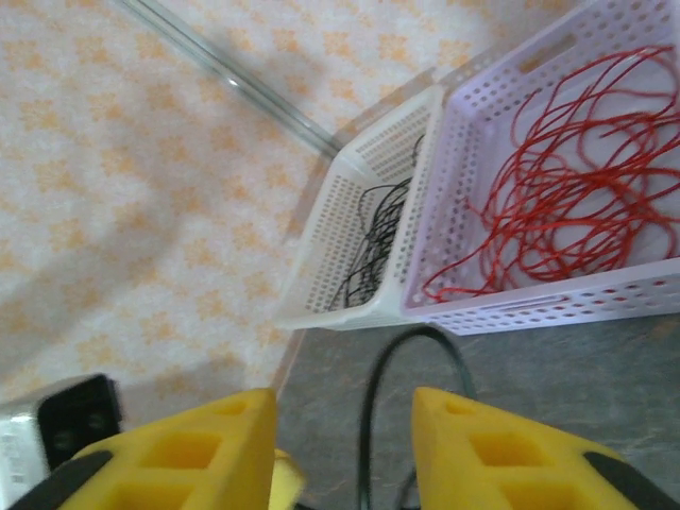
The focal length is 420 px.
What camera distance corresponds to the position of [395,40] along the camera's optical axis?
1.996 ft

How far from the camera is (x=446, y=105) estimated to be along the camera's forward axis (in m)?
0.540

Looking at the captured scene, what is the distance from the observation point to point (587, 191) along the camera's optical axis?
0.400 m

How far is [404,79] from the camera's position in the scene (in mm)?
666

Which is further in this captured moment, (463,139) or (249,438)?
(463,139)

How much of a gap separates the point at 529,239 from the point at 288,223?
511 mm

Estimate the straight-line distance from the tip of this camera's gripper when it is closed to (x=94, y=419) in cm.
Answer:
16.0

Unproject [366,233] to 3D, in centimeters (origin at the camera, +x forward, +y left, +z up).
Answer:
(70.9, -3.7, 3.1)

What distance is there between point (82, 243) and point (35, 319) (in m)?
0.126

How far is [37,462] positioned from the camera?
0.169 metres

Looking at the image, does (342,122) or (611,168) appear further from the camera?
(342,122)

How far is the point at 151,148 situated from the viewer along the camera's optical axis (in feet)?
2.334

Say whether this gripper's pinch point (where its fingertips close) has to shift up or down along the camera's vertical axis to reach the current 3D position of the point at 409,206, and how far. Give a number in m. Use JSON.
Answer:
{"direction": "up", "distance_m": 0.085}

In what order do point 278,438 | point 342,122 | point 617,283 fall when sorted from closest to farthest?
point 617,283 → point 278,438 → point 342,122

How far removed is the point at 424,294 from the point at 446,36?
37.3cm

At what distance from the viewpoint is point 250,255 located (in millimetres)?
788

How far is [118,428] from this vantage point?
0.669 ft

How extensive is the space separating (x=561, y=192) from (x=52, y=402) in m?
0.449

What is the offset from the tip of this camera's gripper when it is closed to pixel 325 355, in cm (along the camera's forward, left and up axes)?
(55.5, 2.9, -12.7)

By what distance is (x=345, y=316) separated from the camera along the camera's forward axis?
17.65 inches

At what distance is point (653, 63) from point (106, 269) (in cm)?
76.4

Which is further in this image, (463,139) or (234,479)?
(463,139)

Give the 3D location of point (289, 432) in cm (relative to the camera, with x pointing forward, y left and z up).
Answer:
(61.6, 8.2, -27.0)

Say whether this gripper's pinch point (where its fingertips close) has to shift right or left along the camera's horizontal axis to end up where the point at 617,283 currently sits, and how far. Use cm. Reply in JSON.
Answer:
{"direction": "right", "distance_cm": 17.0}

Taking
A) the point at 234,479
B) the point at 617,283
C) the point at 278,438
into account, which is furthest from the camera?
the point at 278,438

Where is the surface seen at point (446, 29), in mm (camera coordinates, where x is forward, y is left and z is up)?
(559, -139, 302)

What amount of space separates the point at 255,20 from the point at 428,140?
38.7cm
